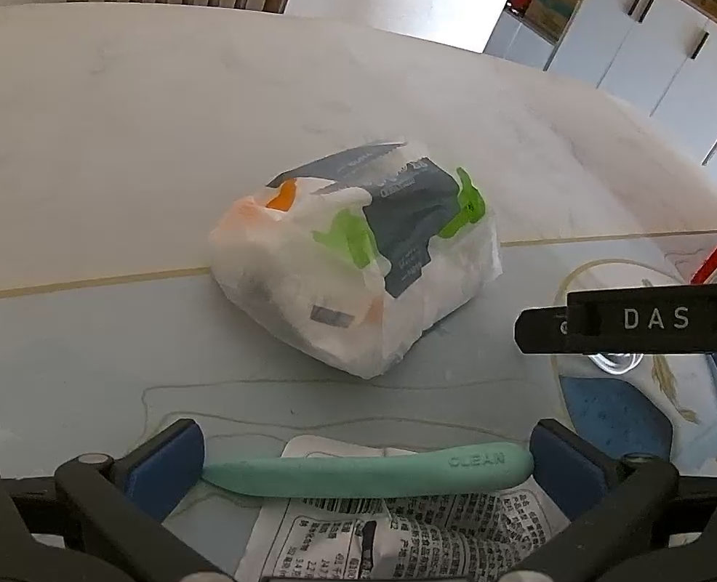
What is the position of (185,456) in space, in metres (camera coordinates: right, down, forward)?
(-0.042, 0.041, 0.125)

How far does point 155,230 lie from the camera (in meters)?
0.216

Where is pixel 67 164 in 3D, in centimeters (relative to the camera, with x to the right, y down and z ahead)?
(-13.7, -6.0, 22.6)

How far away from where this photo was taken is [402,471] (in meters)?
0.136

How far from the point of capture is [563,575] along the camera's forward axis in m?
0.060

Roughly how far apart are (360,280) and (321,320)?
19mm

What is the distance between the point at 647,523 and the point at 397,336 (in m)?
0.125

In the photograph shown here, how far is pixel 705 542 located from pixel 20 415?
0.175 m

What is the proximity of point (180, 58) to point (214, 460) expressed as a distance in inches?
11.04

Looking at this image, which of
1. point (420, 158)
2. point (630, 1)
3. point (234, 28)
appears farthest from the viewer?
point (630, 1)

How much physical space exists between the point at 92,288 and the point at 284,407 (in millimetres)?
84

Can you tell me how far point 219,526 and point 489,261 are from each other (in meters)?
0.161

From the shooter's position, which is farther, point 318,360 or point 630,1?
point 630,1

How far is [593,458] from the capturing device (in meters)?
0.102

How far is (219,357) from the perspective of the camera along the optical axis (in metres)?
0.185

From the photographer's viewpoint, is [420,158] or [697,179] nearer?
[420,158]

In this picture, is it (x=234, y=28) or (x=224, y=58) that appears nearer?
(x=224, y=58)

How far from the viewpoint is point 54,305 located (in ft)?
0.574

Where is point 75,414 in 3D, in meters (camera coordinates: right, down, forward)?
(-0.088, 0.038, 0.151)

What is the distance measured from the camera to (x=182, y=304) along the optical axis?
196 millimetres

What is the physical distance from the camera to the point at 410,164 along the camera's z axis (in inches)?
8.38

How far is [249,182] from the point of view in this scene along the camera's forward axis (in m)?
0.259

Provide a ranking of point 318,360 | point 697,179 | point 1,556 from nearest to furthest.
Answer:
point 1,556 → point 318,360 → point 697,179
